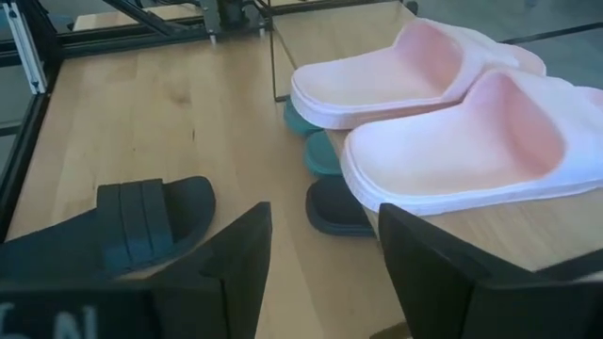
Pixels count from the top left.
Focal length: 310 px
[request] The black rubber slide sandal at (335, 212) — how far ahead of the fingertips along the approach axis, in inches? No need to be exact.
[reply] 9
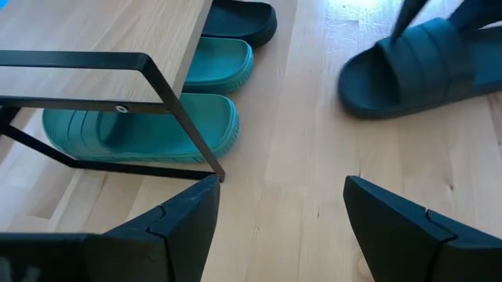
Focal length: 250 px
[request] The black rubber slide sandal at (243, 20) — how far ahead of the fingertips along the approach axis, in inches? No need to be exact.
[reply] 12
